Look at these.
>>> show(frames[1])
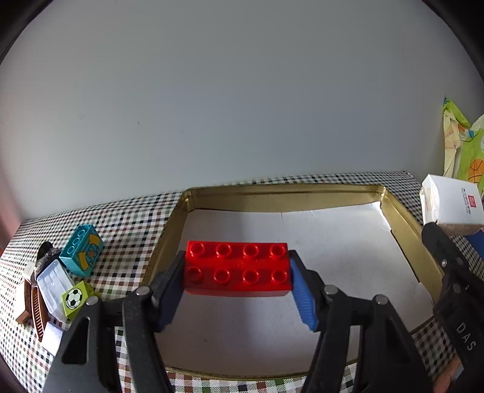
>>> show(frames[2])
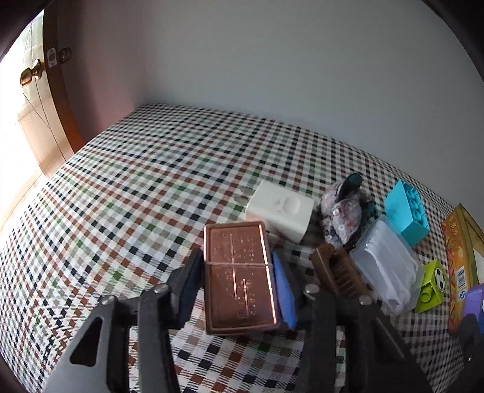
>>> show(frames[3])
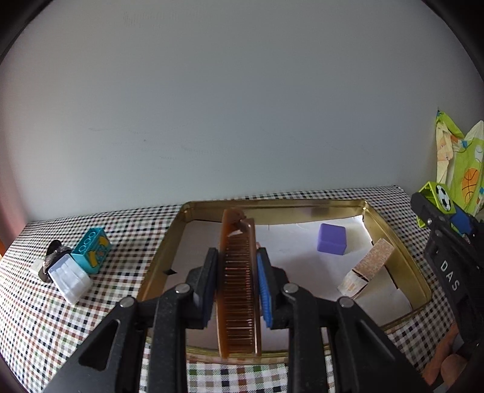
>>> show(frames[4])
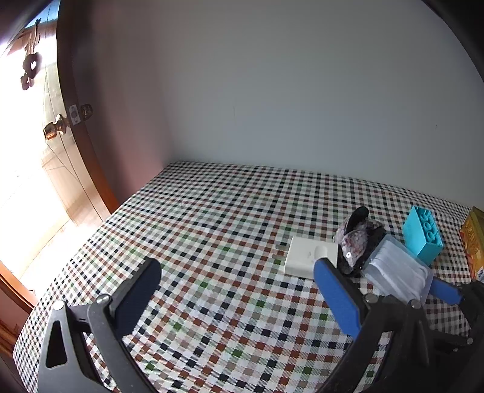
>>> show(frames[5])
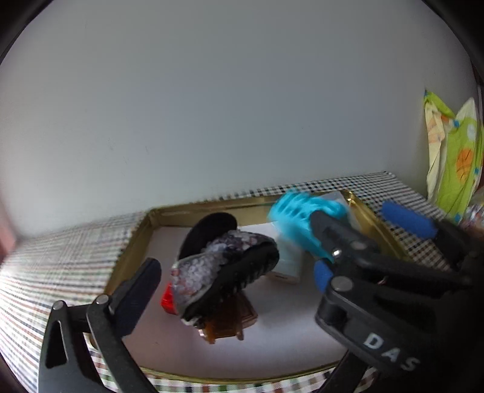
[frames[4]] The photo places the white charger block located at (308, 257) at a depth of 153 mm.
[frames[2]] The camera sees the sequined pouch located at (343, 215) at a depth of 115 mm.
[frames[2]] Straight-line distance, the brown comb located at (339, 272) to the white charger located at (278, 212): 61 mm.
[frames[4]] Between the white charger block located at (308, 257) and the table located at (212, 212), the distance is 145 mm.
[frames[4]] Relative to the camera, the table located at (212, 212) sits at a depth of 252 mm.
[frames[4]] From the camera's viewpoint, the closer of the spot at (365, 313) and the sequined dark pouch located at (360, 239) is the spot at (365, 313).
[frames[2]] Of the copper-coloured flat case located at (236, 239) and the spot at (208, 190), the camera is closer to the copper-coloured flat case located at (236, 239).
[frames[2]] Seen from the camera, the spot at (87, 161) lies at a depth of 194 mm.
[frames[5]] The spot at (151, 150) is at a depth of 410 mm.
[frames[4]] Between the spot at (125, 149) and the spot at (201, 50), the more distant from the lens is the spot at (125, 149).
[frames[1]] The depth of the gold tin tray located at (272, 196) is 228 mm.
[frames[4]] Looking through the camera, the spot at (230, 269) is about 177 mm away.
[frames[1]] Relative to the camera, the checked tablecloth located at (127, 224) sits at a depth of 251 mm.
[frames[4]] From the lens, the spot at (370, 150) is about 232 mm away.
